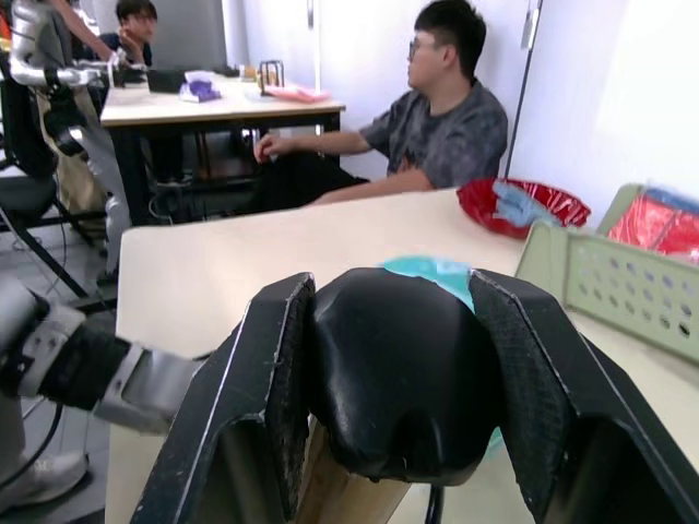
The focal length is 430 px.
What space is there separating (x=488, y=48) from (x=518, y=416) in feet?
3.828

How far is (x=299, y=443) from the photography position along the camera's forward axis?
7.0 cm

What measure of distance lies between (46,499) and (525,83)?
152.2 centimetres

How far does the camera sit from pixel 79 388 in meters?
0.307

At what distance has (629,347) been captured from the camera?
1.589ft

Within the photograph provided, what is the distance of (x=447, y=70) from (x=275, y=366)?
1.206m

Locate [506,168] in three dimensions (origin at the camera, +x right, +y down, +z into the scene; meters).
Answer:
(0.381, -0.216, 1.015)

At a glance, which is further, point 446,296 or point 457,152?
point 457,152

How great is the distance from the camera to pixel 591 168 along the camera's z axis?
2.625 ft

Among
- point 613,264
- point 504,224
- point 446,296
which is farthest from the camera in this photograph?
point 504,224

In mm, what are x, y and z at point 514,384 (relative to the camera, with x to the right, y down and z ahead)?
(28, 21, 71)

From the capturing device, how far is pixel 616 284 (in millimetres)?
487

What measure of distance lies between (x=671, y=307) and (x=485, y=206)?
39.0 centimetres

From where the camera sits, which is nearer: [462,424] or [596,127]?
[462,424]

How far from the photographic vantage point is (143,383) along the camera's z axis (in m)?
0.326

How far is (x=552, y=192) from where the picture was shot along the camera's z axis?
2.688 ft

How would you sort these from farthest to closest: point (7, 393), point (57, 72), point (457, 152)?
point (57, 72)
point (457, 152)
point (7, 393)

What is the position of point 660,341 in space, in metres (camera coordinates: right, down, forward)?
(0.347, 0.092, 0.462)

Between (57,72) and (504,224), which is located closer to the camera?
(504,224)

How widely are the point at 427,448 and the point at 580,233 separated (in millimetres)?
517

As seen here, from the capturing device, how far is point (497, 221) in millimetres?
743

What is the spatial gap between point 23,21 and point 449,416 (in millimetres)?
1999

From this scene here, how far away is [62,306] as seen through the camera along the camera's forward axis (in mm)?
320
